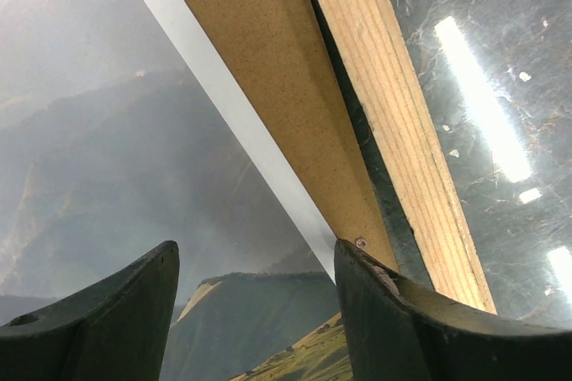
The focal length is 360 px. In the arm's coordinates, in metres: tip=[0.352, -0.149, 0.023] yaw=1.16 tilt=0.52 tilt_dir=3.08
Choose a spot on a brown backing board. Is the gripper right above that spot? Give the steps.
Brown backing board: at (262, 31)
Spot straight below the gripper: (260, 234)
Gap right in the picture ≈ 0.003 m
Gap up in the picture ≈ 0.081 m
Picture right, in the arm's axes = (cos(yaw), sin(yaw)) = (cos(1.16), sin(1.16)) = (0.399, 0.917)
Picture up, in the arm's axes = (-sin(yaw), cos(yaw)) = (-0.917, 0.399)
Move = gap right × picture right + gap up × picture up = 0.003 × (0.399, 0.917) + 0.081 × (-0.917, 0.399) = (-0.073, 0.035) m
Goal = tip + move = (0.352, -0.149) + (-0.073, 0.035) = (0.279, -0.114) m
Distance to move = √((-0.073)² + 0.035²) = 0.081 m
Lined up (within 0.02 m)? 0.081 ≥ 0.02, so no
